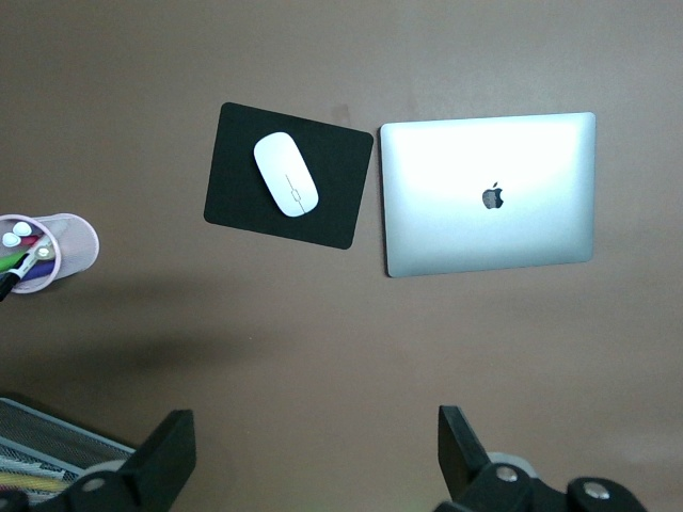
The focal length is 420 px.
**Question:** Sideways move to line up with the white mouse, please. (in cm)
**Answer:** 7.3 centimeters to the left

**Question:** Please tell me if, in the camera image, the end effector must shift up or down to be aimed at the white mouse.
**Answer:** up

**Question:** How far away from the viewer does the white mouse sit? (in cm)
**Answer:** 53.9 centimeters

